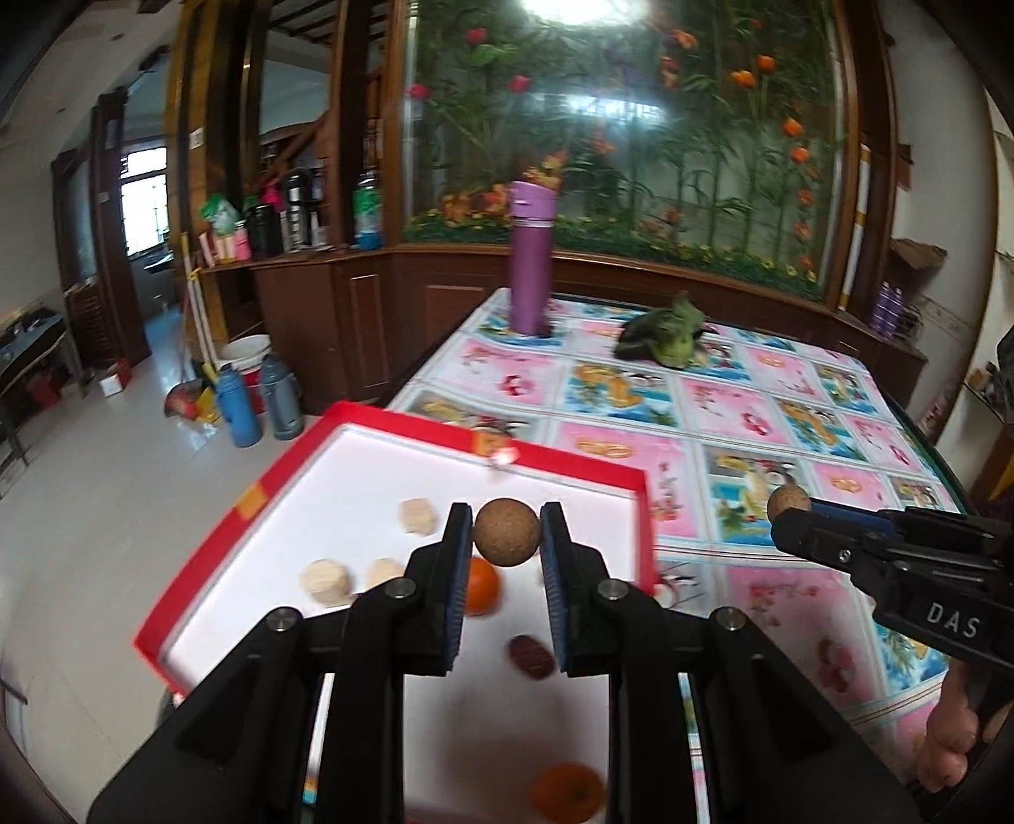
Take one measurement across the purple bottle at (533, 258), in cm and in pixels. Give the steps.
Actual size: about 5.5 cm
Endpoints: (510, 258), (551, 258)
Apparent size = 551 - 510 = 41 px
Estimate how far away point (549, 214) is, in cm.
45.9
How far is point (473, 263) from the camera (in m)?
1.274
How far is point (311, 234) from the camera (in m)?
1.363
